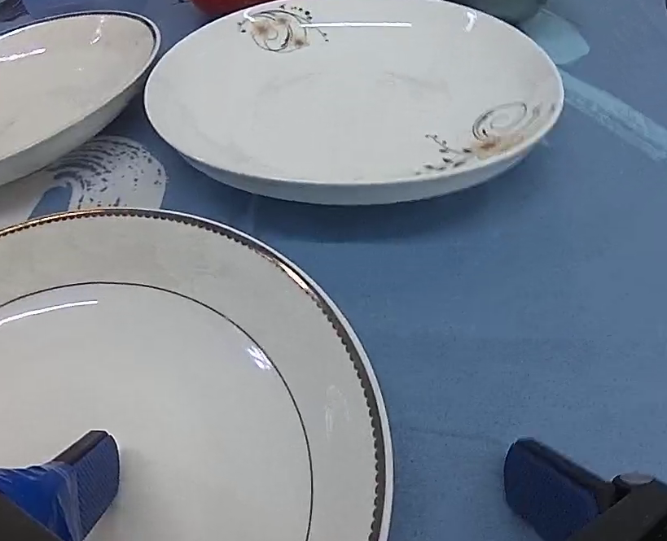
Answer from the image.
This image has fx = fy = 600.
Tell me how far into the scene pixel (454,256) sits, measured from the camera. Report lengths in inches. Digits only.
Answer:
8.3
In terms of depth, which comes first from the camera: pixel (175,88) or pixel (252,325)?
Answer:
pixel (252,325)
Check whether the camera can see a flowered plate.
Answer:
yep
